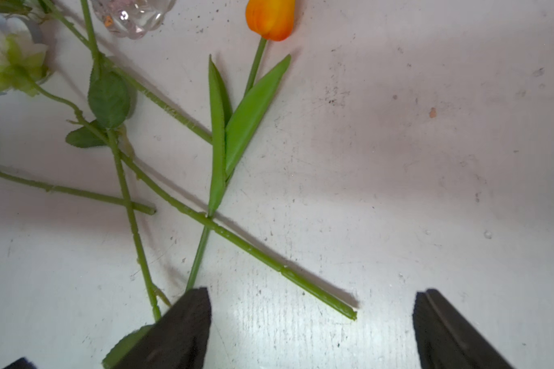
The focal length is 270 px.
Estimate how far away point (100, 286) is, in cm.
24.8
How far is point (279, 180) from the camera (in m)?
0.210
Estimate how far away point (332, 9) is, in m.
0.209
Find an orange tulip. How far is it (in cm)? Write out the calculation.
Location: (272, 1)
Edge pixels: (248, 2), (294, 6)
Size in the image = √((294 − 248)² + (6 − 2)²) = 46 px
Actual size ≈ 3.3 cm
Depth = focal length × actual size ÷ size in the image = 270 × 3.3 ÷ 46 = 19.4 cm
